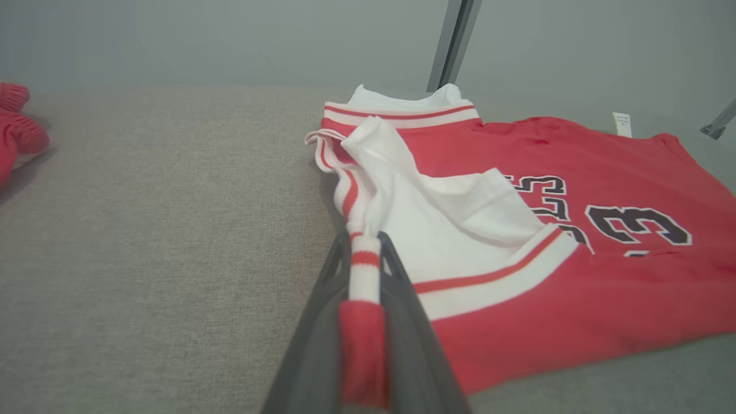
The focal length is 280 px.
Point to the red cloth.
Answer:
[14, 121]

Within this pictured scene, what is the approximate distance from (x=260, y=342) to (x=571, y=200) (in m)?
0.241

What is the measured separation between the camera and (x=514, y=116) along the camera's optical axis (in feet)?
1.117

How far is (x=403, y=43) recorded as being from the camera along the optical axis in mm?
617

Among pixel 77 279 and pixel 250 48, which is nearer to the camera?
pixel 77 279

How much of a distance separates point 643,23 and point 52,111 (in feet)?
3.631

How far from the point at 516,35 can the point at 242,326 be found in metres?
0.778

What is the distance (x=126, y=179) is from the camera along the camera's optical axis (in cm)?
20.3

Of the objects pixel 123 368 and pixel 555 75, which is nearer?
pixel 123 368

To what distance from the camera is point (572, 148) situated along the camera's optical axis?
28.3 centimetres

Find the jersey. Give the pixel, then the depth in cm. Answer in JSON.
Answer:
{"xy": [575, 173], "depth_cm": 25.1}

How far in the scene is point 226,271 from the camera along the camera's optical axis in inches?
6.27

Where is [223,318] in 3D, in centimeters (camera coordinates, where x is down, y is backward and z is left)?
(5.9, -14.2, 7.1)

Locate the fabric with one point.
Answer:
(363, 276)

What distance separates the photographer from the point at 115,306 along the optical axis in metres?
0.140

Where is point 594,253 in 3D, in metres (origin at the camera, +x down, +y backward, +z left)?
(0.034, -0.182, -0.149)

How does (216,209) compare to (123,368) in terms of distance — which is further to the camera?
(216,209)

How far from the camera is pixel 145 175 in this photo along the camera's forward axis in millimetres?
208

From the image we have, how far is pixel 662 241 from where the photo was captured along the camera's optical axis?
0.660 ft

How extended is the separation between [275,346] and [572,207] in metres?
0.229
